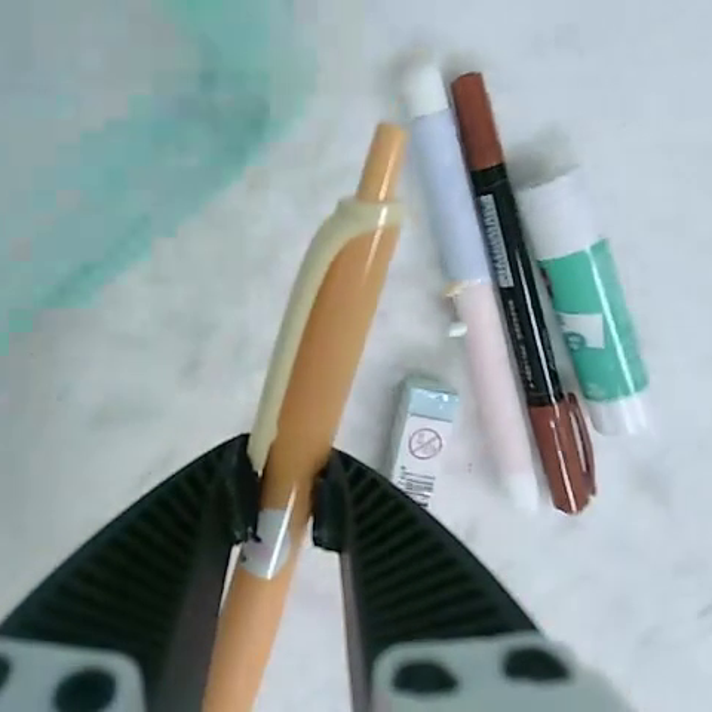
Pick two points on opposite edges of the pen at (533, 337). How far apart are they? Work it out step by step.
True size ~ 13.9 cm
Edges: (461, 77), (582, 510)
Size in pixels = sqrt((582 - 461)**2 + (510 - 77)**2) = 450 px
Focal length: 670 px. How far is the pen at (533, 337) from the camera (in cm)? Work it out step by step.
Depth = focal length * true size / size in pixels = 670 * 13.9 / 450 = 20.7 cm
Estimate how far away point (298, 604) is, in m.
0.238
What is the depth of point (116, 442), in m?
0.216
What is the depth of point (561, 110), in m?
0.189
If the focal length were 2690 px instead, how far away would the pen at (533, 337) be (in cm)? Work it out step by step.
Depth = focal length * true size / size in pixels = 2690 * 13.9 / 450 = 83.1 cm
